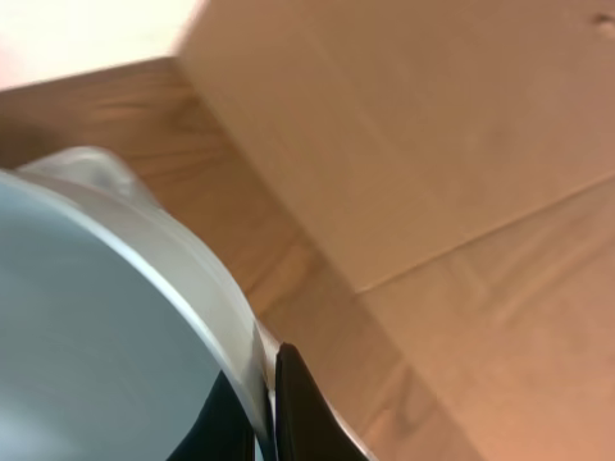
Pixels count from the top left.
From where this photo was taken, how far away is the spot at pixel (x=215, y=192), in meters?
0.491 meters.

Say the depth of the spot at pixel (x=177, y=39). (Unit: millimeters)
526 millimeters.

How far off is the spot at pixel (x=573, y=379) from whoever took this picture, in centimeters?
48.2 centimeters.

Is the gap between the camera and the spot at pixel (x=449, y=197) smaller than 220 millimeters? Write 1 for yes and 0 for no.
0

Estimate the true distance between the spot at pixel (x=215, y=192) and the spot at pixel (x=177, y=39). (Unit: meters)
0.216 meters.

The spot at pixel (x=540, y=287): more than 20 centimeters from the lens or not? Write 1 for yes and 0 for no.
1

